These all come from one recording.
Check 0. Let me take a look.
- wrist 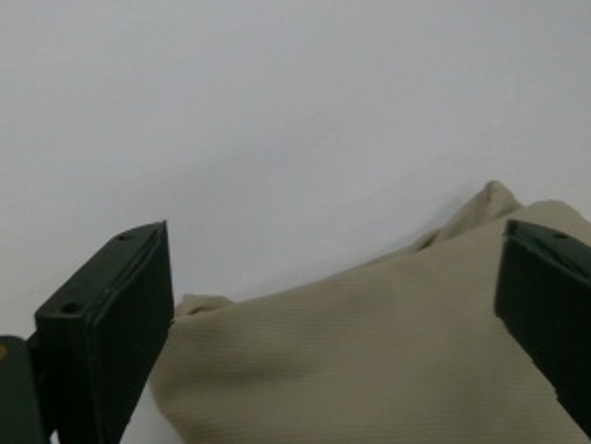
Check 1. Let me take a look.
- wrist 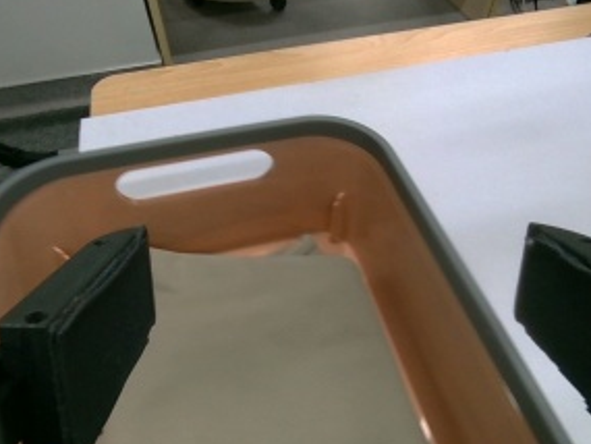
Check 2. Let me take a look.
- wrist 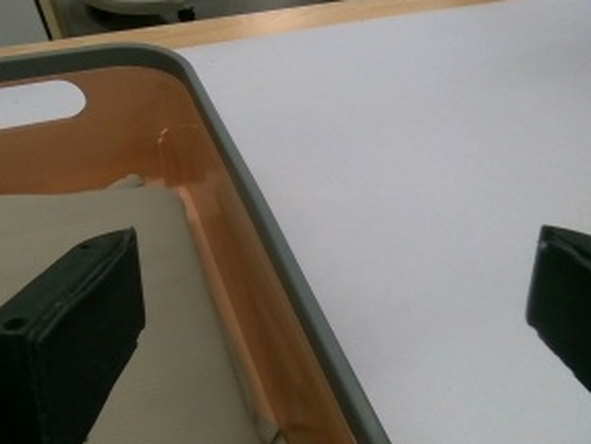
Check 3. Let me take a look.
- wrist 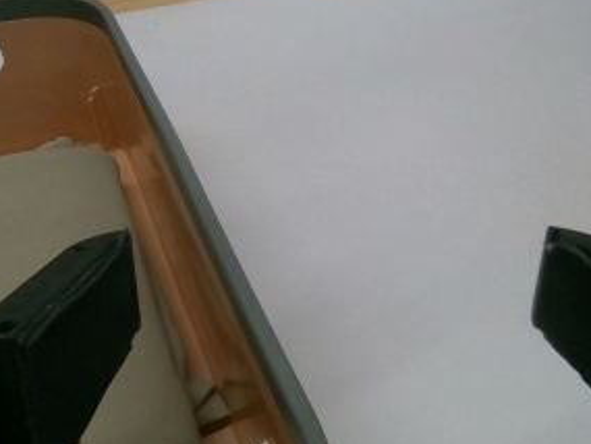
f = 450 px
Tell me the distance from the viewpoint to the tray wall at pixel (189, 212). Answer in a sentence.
That's 13.5 cm.
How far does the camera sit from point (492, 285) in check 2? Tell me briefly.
25.0 cm from the camera.
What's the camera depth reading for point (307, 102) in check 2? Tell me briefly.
Close to 35.8 cm.
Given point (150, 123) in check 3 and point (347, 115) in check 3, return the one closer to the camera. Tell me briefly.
Looks like point (150, 123) in check 3.
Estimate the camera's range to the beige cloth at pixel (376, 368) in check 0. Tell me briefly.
About 12.9 cm.
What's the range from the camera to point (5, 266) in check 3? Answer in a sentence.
That's 17.4 cm.
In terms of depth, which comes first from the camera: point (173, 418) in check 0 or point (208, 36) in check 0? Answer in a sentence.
That would be point (173, 418) in check 0.
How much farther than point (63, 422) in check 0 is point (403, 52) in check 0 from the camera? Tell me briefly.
17.4 cm farther.
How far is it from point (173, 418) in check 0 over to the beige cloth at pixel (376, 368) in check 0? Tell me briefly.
About 5.8 cm, straight-line.
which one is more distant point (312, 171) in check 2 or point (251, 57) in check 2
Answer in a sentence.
Point (251, 57) in check 2 lies farther out.
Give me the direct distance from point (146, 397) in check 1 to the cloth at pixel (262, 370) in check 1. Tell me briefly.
Around 5.1 cm, point to point.
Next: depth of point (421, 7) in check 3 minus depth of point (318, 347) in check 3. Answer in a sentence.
It's 22.5 cm farther away.
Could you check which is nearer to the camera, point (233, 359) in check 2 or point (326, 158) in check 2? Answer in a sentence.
It's point (233, 359) in check 2.
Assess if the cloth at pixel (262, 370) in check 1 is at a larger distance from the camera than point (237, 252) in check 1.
no
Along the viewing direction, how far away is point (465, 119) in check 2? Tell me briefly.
About 35.6 cm.
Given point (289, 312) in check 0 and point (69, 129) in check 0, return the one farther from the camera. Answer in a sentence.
I think point (69, 129) in check 0.
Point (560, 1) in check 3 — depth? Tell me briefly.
45.4 cm or so.
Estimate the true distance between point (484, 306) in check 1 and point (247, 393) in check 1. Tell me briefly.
Looks like 10.5 cm.
